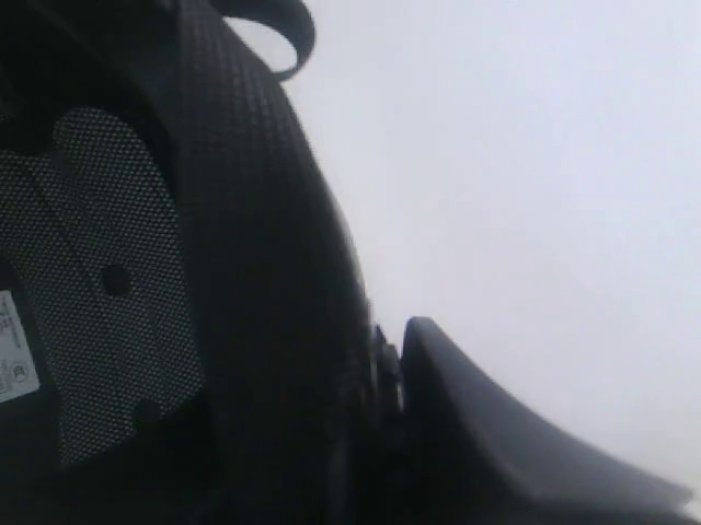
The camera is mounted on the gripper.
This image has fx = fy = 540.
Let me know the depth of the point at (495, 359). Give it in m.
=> I'd estimate 0.649 m.
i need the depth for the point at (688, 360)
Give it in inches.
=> Somewhere near 28.9 in.
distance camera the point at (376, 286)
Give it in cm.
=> Maybe 58.9 cm.
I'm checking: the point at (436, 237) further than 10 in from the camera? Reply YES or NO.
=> YES.
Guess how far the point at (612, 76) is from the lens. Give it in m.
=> 0.564 m, roughly.
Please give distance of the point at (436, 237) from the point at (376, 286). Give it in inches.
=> They're about 3.5 in apart.
